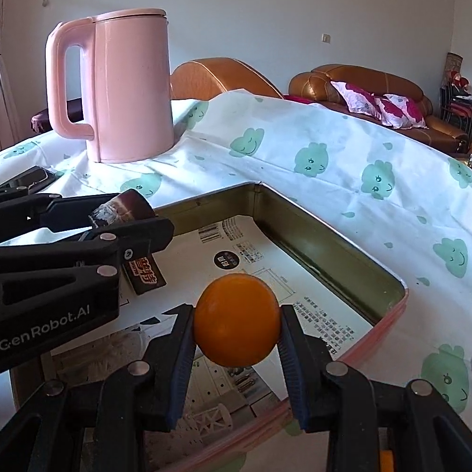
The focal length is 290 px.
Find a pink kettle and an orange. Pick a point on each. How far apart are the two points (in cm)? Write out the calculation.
Pink kettle: at (127, 123), depth ≈ 34.9 cm
Orange: at (237, 313), depth ≈ 10.2 cm
Gap in the image plane ≈ 23.3 cm
Depth gap = 34.9 − 10.2 = 24.7 cm
Distance = √(gap in the image plane² + depth gap²) = √(23.3² + 24.7²) = 34.0 cm
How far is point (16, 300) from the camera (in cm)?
6.7
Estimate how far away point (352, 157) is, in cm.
34.9
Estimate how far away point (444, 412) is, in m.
0.05
